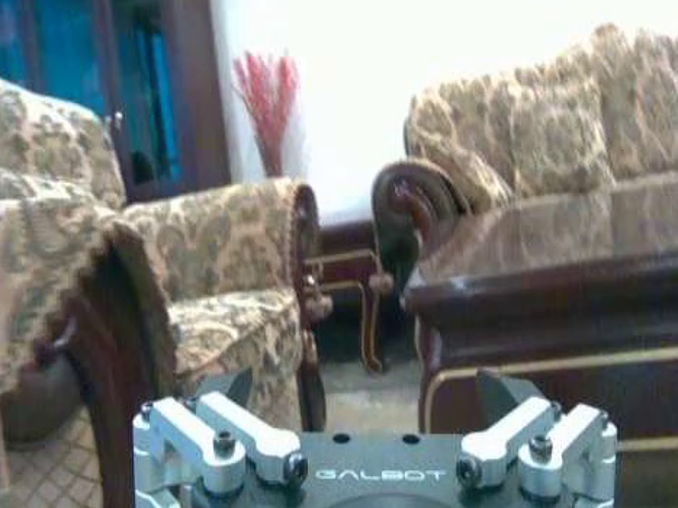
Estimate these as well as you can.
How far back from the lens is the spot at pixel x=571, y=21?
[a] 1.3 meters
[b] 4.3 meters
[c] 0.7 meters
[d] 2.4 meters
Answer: [d]
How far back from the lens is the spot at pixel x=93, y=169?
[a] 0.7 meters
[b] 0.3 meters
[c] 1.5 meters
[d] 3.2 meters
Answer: [c]
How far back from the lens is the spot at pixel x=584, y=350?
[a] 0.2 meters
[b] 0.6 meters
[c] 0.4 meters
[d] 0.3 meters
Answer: [b]
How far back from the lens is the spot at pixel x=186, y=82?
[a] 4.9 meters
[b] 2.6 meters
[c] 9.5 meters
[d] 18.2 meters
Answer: [b]
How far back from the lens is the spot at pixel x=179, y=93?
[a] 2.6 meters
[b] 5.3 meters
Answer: [a]
